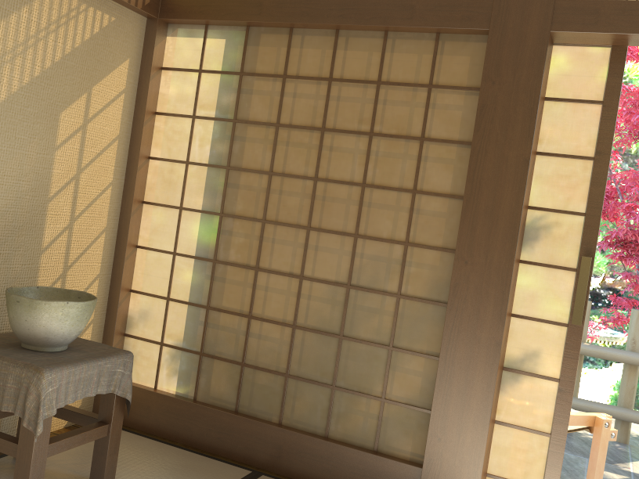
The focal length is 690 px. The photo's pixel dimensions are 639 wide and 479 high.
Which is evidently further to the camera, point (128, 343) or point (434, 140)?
point (128, 343)

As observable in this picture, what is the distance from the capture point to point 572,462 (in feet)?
15.4

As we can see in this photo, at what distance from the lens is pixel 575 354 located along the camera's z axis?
3081mm

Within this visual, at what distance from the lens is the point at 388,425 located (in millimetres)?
3303

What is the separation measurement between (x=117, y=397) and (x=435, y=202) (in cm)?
166

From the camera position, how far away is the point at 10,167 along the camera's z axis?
10.1 ft

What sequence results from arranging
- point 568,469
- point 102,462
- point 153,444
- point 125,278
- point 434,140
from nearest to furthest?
point 102,462, point 434,140, point 153,444, point 125,278, point 568,469

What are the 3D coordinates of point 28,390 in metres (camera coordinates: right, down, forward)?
(-1.07, 0.56, 2.55)

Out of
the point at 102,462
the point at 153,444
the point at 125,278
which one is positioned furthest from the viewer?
the point at 125,278

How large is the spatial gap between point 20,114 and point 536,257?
94.7 inches

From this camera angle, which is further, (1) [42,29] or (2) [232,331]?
(2) [232,331]

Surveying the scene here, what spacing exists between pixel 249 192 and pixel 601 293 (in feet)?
21.4

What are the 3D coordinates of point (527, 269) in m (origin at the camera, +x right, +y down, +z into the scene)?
(0.95, 0.14, 3.18)

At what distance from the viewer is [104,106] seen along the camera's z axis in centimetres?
357

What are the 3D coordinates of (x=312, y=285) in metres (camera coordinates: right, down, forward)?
(-0.03, 0.23, 3.47)

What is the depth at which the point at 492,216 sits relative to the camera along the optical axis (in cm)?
304

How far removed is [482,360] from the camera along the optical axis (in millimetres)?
3047

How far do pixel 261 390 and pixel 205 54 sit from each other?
1.81 m

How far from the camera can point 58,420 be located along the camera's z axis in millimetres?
3620

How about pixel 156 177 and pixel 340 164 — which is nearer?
pixel 340 164

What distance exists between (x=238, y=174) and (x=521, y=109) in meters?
1.46

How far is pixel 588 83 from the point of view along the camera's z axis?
10.1 feet

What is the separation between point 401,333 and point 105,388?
135 centimetres
